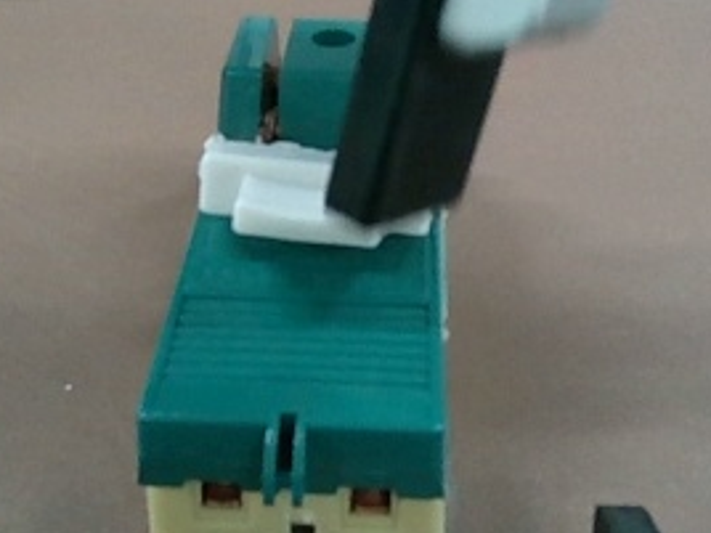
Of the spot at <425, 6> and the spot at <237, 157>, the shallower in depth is the spot at <425, 6>.
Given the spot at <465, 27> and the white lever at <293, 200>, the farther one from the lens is the white lever at <293, 200>.
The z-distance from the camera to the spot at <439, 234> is 7in.
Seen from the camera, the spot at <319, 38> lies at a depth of 8in.
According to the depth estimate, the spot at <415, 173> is 6in from the camera.
